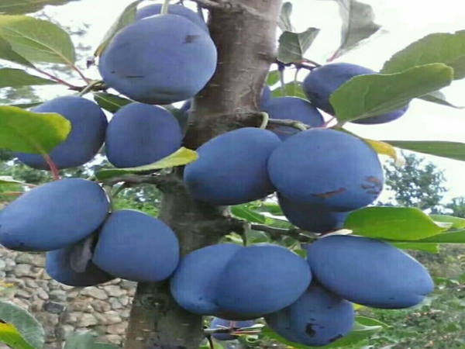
**Question:** How wide must the gripper open to fit around the round plum at pixel [159, 60]? [mm] Answer in JSON.
**Answer:** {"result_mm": 48}

**Question:** how long the blue plum at pixel [368, 272] in real life
[mm] Answer in JSON.
**Answer:** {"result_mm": 53}

**Question:** Depth estimate for the round plum at pixel [159, 60], please. [mm] Answer in JSON.
**Answer:** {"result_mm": 434}

